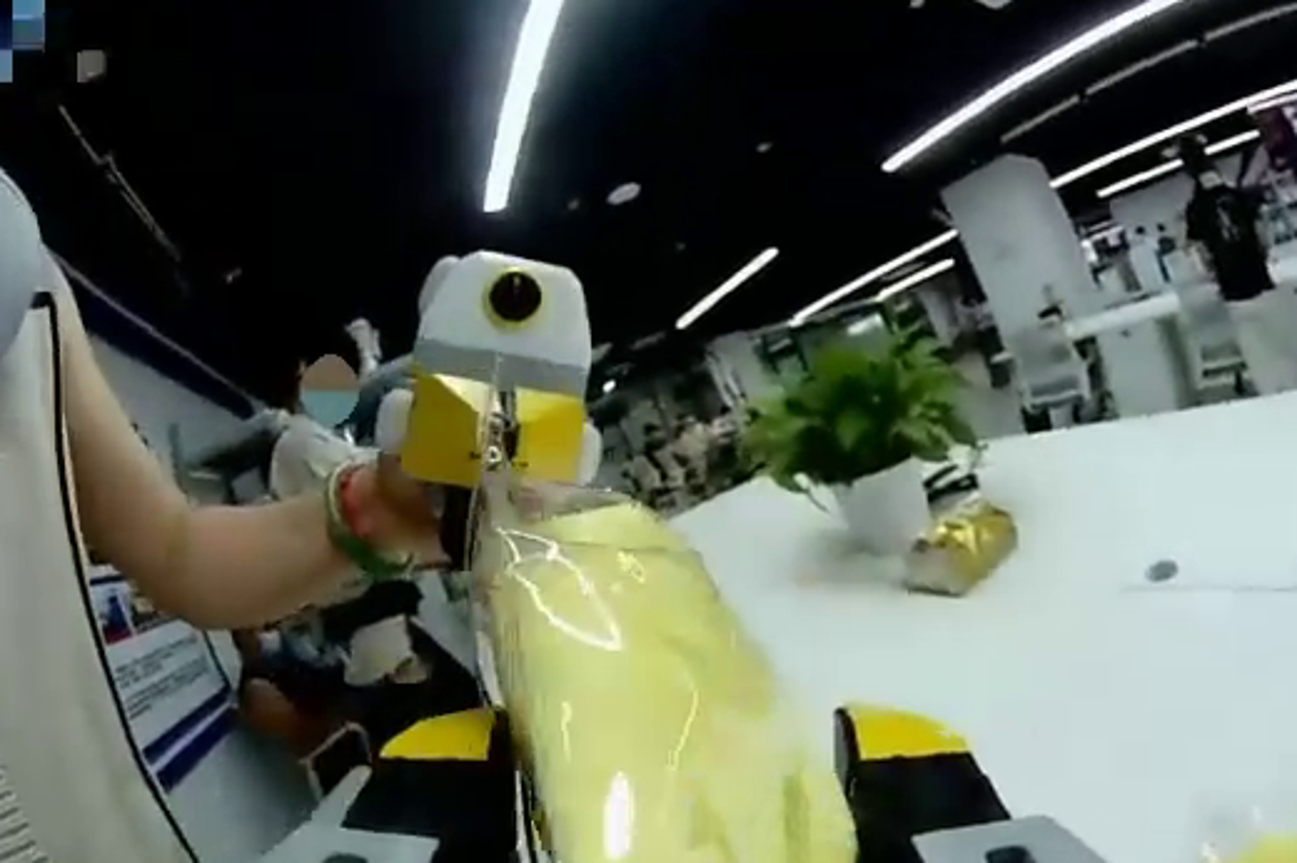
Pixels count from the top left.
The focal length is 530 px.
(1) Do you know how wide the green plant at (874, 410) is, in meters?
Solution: 0.188 meters
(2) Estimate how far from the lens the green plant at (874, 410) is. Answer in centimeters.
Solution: 69.1 centimeters
